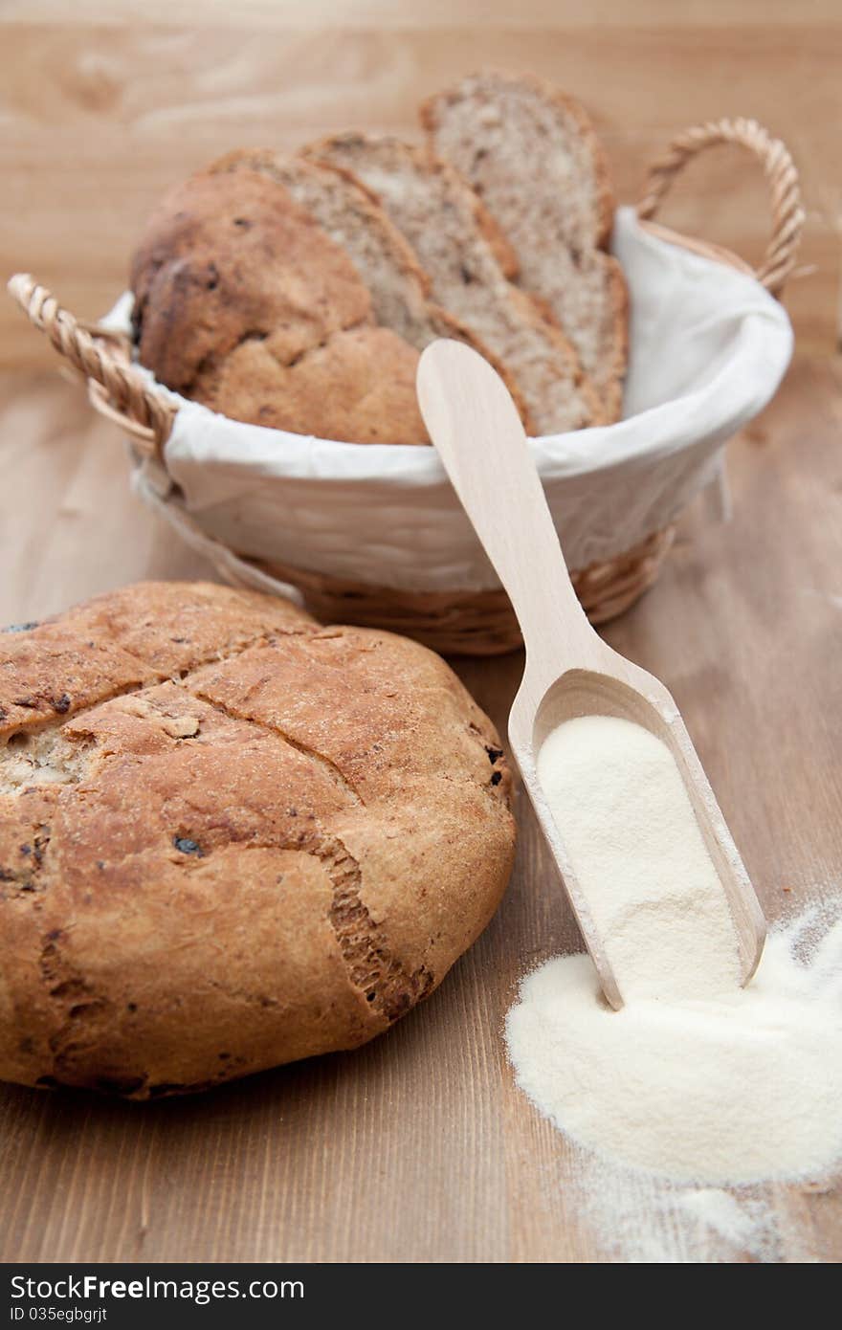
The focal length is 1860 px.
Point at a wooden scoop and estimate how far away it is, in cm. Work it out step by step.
Position in the image: (556, 628)
Edge pixels: (433, 346), (742, 979)
Size in the image = sqrt((742 - 433)^2 + (979 - 346)^2) = 704 px
True size: about 19.8 cm
Depth = focal length * true size / size in the image = 1860 * 19.8 / 704 = 52.3 cm
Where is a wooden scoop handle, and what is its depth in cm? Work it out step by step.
Position in the image: (503, 500)
Edge pixels: (439, 341), (569, 665)
Size in the image = sqrt((569 - 439)^2 + (665 - 341)^2) = 349 px
True size: about 10.2 cm
Depth = focal length * true size / size in the image = 1860 * 10.2 / 349 = 54.4 cm
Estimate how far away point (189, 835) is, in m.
0.462
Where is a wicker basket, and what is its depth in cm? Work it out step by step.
Position in the image: (392, 604)
Edge pixels: (180, 519), (781, 285)
Size in the image = sqrt((781 - 180)^2 + (519 - 285)^2) = 645 px
True size: about 20.7 cm
Depth = focal length * true size / size in the image = 1860 * 20.7 / 645 = 59.7 cm
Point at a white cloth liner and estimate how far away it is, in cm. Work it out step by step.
Position in the image: (582, 474)
Edge pixels: (193, 543), (789, 357)
Size in the image = sqrt((789 - 193)^2 + (543 - 357)^2) = 624 px
True size: about 19.1 cm
Depth = focal length * true size / size in the image = 1860 * 19.1 / 624 = 56.9 cm
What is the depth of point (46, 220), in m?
0.801
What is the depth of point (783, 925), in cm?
50.2
